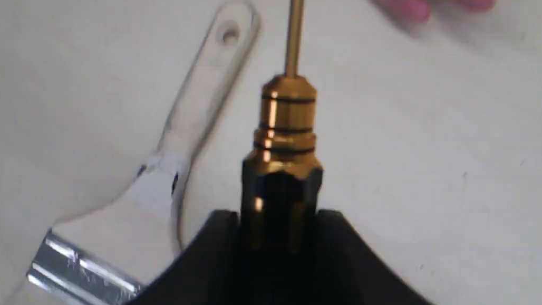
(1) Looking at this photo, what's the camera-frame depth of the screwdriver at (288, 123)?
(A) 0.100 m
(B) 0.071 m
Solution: (A)
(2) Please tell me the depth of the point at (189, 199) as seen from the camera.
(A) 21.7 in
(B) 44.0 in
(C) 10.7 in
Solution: (C)
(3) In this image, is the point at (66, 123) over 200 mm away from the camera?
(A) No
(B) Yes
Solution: (B)
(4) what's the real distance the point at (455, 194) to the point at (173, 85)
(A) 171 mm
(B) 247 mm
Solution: (A)
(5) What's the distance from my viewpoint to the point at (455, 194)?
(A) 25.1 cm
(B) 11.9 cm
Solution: (A)
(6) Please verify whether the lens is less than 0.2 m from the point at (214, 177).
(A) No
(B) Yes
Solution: (A)
